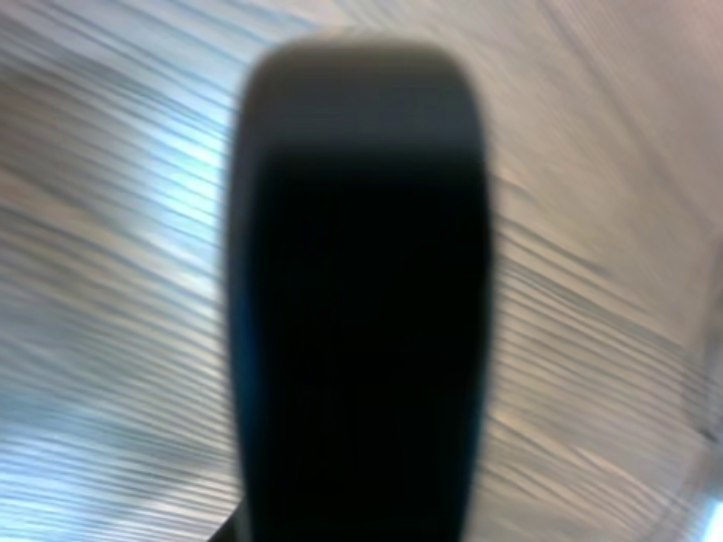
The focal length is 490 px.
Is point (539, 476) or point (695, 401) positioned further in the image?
point (695, 401)

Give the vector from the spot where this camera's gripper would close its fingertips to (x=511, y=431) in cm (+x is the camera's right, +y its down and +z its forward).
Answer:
(10.2, 7.1, 22.7)

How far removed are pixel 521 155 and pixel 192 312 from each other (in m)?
0.198

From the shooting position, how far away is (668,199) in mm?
373

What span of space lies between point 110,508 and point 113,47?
0.174 m

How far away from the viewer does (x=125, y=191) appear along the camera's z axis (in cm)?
17.3

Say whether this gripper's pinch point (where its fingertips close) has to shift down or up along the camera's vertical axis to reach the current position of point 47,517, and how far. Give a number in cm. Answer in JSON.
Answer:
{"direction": "down", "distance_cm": 5.9}

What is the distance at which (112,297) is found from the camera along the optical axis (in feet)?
0.580

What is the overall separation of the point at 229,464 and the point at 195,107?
151 mm

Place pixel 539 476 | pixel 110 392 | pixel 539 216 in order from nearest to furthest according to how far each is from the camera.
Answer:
1. pixel 110 392
2. pixel 539 216
3. pixel 539 476

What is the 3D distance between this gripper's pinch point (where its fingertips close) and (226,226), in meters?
0.122

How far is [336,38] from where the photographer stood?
20.6 cm

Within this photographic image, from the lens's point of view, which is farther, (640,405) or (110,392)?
(640,405)

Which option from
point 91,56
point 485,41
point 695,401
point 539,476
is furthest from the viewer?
point 695,401

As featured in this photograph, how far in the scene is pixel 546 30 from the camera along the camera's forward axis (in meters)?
0.272

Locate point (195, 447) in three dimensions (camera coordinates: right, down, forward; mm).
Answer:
(-71, 75, 205)

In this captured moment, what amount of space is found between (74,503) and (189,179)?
132mm

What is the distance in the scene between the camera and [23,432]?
169mm

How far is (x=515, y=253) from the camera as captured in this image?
29.2 centimetres

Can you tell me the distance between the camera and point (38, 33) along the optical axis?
151 millimetres

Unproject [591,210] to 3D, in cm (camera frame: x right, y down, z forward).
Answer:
(15.0, -4.0, 32.4)

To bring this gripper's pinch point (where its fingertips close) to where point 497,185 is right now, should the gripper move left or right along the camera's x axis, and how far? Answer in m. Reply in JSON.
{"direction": "right", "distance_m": 0.079}

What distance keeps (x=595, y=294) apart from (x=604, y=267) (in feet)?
0.065

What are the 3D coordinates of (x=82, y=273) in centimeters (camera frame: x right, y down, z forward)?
(-9.9, 0.1, 17.0)

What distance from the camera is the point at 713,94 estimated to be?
38.0cm
